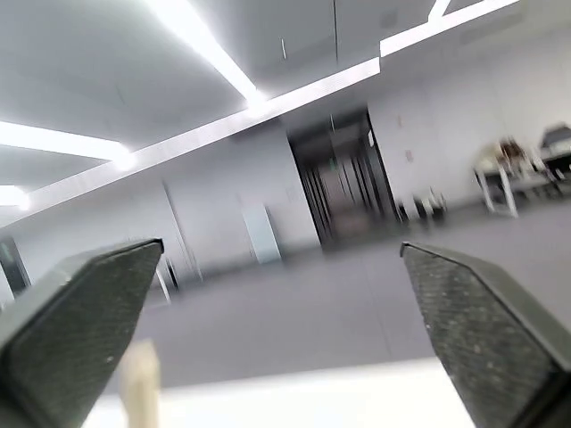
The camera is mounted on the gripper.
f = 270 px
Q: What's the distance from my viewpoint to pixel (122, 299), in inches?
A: 3 in
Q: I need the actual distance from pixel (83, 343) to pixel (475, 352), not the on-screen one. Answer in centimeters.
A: 10 cm
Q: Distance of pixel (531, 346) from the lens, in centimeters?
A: 6 cm
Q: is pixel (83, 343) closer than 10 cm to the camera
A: Yes
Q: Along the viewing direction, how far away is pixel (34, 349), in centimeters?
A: 6 cm
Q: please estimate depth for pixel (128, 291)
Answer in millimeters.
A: 83 mm
